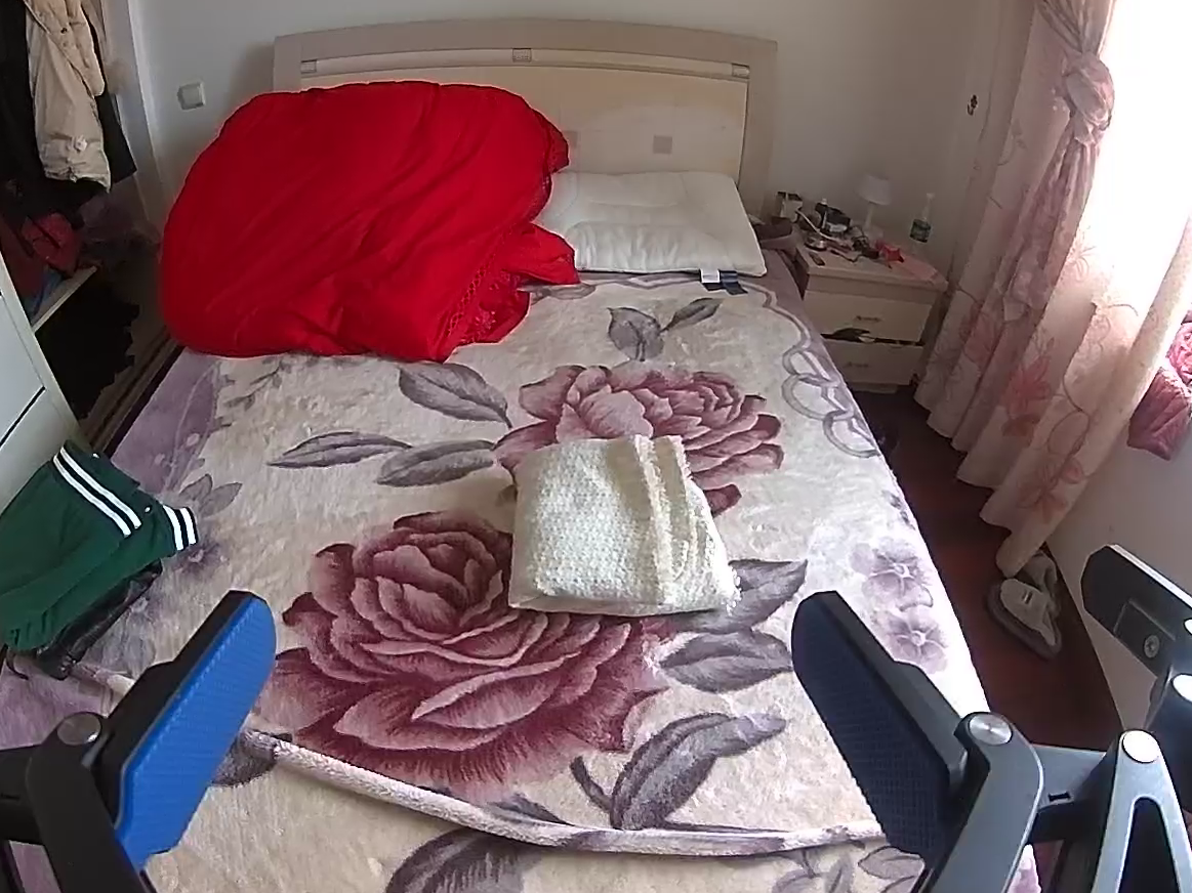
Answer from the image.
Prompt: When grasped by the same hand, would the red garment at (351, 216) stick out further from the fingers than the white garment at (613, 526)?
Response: Yes.

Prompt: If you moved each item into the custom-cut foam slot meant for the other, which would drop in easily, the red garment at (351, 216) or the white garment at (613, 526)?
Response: The white garment.

